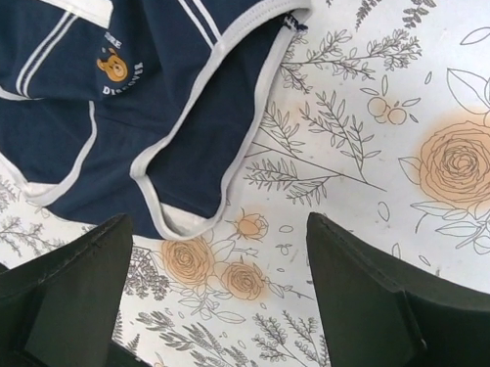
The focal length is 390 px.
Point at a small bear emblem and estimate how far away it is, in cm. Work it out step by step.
Location: (116, 70)
Edges: (106, 59), (124, 78)
Size in pixels = sqrt((124 - 106)^2 + (78 - 59)^2) = 26 px
True size: about 1.4 cm
Distance from the camera = focal length * true size / size in pixels = 390 * 1.4 / 26 = 21.0 cm
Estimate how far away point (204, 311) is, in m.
0.27
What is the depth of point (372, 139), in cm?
19.4
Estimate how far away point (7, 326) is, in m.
0.06
